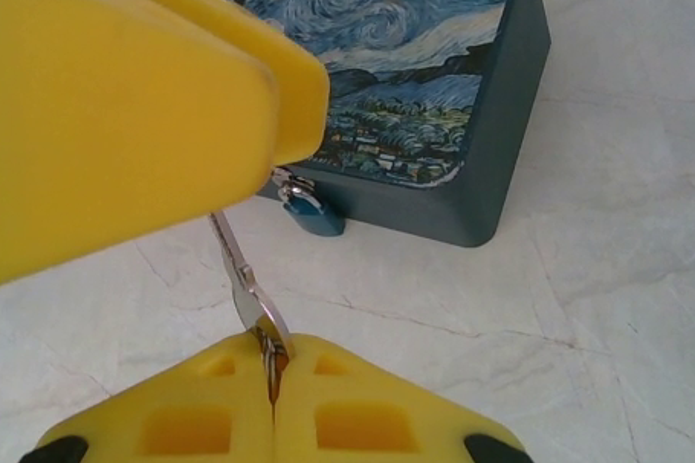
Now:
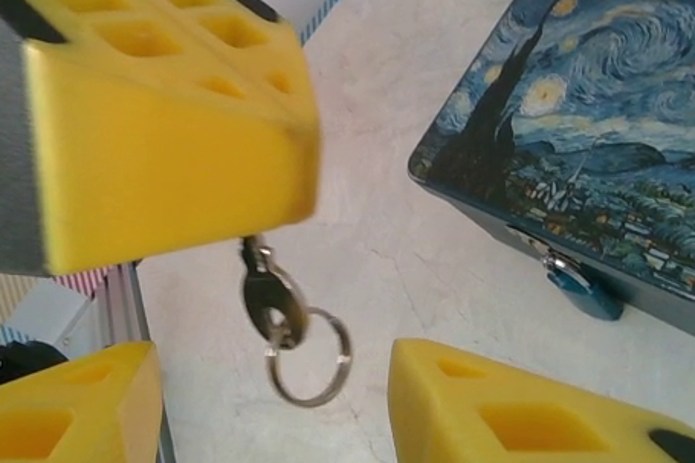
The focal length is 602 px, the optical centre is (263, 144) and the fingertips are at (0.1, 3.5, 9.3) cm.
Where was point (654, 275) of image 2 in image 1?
[387, 175]
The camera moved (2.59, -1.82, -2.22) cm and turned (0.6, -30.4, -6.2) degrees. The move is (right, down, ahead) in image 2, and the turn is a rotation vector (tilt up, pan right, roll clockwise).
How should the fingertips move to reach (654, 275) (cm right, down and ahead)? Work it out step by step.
In image 1: (387, 175)
Lens distortion: small
Without the rotation = (387, 175) rotated by (-0.6, 30.4, 6.2) degrees = (799, 231)
Parallax in x = 799 - 654 = 145 px
Pixels from centre = 799 - 263 = 536 px
Depth = (focal length * move right - pixels from centre * move ahead) / parallax = (602 * 2.59 - 536 * (-2.22)) / 145 = (1559.18 - (-1189.92)) / 145 = 2749.1 / 145 = 19.0 cm
Right of the camera: about 12.5 cm
Down from the camera: about 4.2 cm
Offset = (right, down, depth) - fingertips = (12.5, 4.2, 19.0) - (0.1, 3.5, 9.3) = (12.4, 0.7, 9.7) cm
If I closed now, would that point be between the fingertips? no
